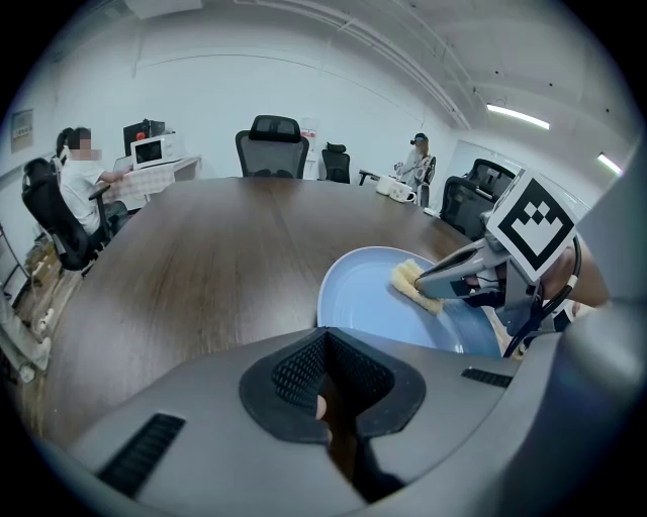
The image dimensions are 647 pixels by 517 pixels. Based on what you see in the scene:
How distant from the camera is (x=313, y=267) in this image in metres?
0.22

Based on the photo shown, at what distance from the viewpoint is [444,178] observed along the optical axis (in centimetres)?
386.8

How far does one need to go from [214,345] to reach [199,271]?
4.23 inches

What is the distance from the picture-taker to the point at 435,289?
16.4cm

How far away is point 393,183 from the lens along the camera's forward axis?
760 mm

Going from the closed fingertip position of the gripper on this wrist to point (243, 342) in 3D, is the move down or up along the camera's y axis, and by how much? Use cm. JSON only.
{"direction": "down", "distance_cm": 2.7}

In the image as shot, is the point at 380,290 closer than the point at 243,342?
No

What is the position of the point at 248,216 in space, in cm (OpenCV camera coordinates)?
(-16.6, -8.4, 30.3)

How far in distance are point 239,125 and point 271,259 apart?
2725mm

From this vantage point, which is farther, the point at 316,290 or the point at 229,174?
the point at 229,174

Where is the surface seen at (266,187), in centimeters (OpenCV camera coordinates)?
(-20.5, -23.7, 48.4)

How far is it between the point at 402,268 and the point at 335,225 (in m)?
0.18

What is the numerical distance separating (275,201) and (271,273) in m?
0.27

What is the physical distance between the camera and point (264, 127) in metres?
0.82

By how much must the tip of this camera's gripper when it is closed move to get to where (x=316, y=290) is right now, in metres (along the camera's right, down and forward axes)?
(-0.019, -0.010, 0.079)

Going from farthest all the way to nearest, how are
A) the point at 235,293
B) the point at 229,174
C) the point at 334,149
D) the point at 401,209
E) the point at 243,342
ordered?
the point at 334,149, the point at 229,174, the point at 401,209, the point at 235,293, the point at 243,342

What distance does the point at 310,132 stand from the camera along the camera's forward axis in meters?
2.10

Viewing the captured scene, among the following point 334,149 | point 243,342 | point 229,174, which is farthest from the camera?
point 334,149

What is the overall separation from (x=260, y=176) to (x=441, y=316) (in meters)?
1.25

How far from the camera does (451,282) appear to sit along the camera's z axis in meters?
0.14

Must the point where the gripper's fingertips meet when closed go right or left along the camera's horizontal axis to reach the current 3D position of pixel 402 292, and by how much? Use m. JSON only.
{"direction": "right", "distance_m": 0.100}

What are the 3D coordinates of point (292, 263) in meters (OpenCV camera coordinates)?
(-0.048, 0.011, 0.220)

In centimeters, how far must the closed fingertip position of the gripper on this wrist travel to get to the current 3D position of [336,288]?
6.8

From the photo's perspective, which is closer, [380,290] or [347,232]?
[380,290]

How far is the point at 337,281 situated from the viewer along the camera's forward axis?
7.12 inches

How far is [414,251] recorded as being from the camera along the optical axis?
332 millimetres

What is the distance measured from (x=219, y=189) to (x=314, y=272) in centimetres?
44.4
